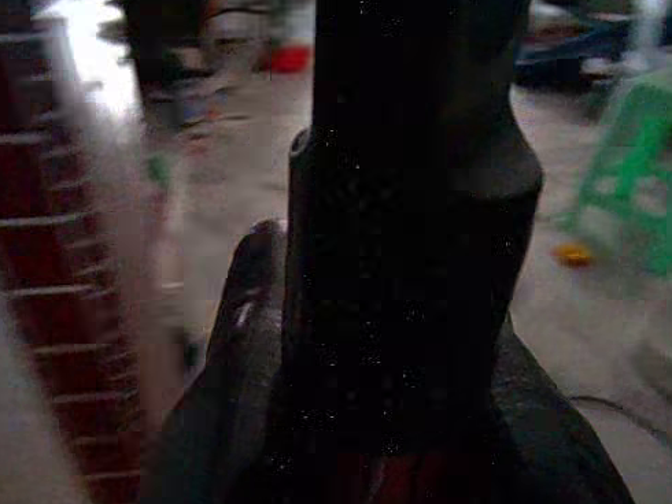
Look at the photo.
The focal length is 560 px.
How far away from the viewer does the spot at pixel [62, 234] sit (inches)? 12.6 in, roughly.
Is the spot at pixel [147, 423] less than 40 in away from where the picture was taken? Yep
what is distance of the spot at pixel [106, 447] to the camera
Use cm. About 42.6 cm.
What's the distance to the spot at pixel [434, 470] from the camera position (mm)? Estimated at 65 mm.
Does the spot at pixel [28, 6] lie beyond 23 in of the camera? Nope
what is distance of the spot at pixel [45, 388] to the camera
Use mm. Approximately 383 mm.
